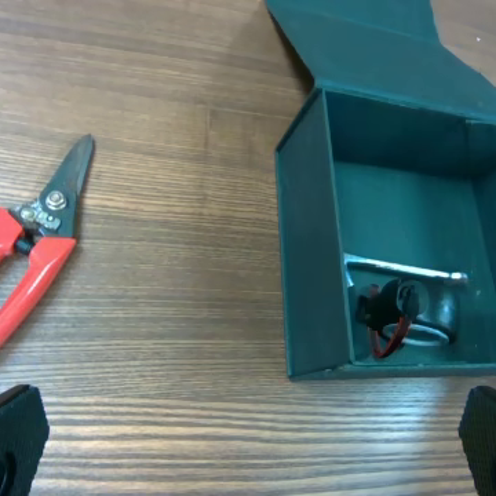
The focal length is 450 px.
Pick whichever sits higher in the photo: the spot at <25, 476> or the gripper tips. the gripper tips
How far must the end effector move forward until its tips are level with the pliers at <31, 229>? 17.7 cm
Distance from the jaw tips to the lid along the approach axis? 34.6 cm
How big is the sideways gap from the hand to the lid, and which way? 9.8 cm right
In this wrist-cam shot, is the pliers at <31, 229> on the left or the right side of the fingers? left
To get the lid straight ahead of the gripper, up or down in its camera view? up
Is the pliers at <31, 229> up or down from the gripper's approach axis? down
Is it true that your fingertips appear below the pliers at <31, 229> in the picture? yes
